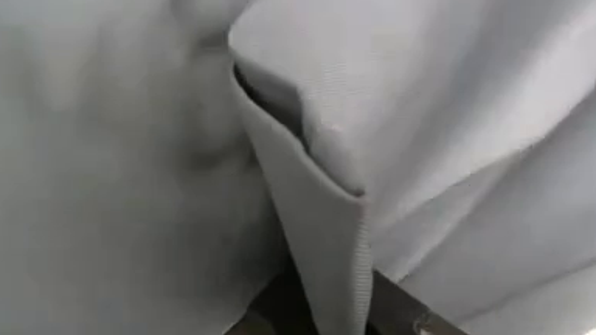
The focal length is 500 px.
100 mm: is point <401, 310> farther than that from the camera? no
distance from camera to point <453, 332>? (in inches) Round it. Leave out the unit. 3
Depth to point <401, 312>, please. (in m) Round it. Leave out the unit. 0.07
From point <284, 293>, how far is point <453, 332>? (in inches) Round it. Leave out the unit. 1
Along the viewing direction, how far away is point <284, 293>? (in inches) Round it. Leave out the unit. 3
